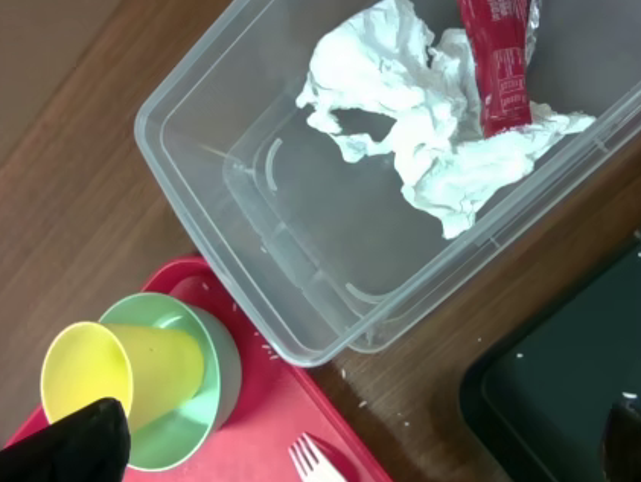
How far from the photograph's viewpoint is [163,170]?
28.9cm

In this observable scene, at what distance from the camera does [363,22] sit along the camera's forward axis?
284 mm

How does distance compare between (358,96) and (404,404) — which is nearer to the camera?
(358,96)

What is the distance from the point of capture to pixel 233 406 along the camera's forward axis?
0.353 m

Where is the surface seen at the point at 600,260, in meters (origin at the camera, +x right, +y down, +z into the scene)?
(0.166, 0.011, 0.278)

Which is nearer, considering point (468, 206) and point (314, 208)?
point (468, 206)

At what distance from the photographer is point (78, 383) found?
32.7 centimetres

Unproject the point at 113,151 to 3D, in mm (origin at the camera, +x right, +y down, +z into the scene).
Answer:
(-178, -77, 445)

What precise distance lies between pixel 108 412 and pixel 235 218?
26.7 cm

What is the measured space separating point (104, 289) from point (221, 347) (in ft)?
0.535

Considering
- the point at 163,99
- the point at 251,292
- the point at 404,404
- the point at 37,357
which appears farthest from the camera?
the point at 37,357

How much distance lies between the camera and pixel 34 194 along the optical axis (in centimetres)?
48.1

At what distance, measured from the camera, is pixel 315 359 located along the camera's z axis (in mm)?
242

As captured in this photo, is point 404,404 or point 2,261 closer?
point 404,404

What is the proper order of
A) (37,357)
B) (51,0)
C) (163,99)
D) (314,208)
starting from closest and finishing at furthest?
(163,99) < (314,208) < (51,0) < (37,357)

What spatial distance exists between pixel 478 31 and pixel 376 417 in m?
0.252

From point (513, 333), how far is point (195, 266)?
0.749 ft

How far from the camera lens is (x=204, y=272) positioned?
376 mm

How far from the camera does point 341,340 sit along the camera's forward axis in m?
0.232

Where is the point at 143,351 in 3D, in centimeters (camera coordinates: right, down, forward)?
(-10.8, 6.8, 31.4)

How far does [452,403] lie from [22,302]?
397mm

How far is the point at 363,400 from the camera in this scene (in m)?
0.331

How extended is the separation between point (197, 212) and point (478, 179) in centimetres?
16.7
